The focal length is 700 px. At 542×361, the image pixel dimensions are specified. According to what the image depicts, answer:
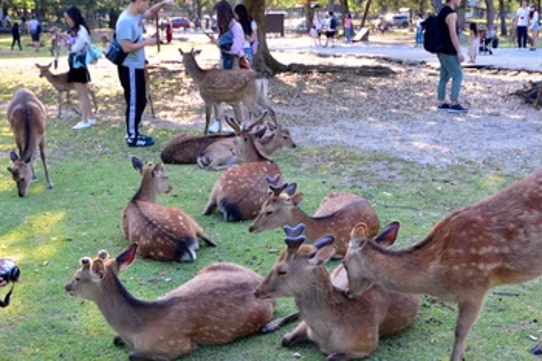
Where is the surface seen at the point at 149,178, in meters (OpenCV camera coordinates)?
(-1.15, -0.01, 6.62)

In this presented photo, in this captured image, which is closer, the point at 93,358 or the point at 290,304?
the point at 93,358

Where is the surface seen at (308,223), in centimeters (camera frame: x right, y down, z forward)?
(30, 34, 550)

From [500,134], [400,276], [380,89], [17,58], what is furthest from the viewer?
[17,58]

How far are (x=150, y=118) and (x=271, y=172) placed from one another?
5.75m

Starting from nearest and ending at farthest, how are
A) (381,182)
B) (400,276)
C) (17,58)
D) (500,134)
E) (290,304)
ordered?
1. (400,276)
2. (290,304)
3. (381,182)
4. (500,134)
5. (17,58)

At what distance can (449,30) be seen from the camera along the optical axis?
11.5 metres

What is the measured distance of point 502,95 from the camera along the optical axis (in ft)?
46.3

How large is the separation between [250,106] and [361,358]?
7309 millimetres

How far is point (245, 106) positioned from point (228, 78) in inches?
21.1

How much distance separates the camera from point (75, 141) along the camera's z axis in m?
10.3

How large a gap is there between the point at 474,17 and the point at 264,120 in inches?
2417

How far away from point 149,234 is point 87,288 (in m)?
1.42

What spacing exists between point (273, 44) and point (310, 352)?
3365 centimetres

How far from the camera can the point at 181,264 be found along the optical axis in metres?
5.58

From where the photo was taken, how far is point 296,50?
100 feet

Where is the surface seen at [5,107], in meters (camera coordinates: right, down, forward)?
(-5.00, -1.36, 13.25)

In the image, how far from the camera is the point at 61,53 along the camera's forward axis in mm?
29363

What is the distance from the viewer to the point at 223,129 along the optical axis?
11.1 meters

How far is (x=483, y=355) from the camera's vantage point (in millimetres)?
4076

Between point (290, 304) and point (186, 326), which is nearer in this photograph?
point (186, 326)

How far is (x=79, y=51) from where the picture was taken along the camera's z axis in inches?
427

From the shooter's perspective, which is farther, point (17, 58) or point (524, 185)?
point (17, 58)
